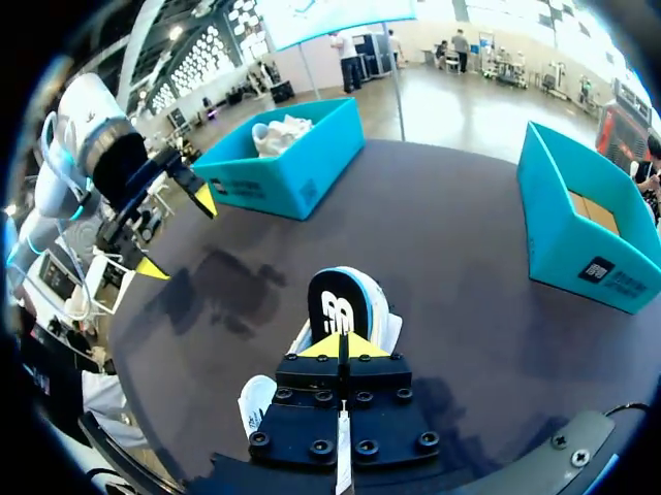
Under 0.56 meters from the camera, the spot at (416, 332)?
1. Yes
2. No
1

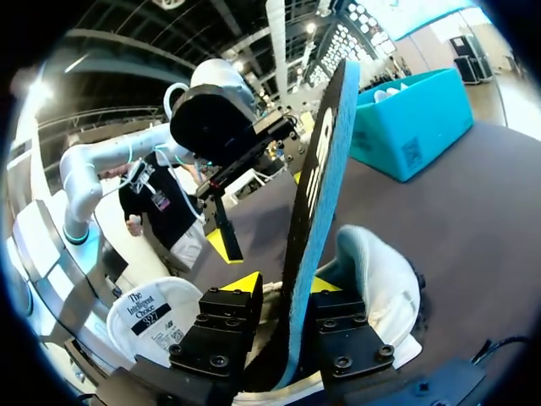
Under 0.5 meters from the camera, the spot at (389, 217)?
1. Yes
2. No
1

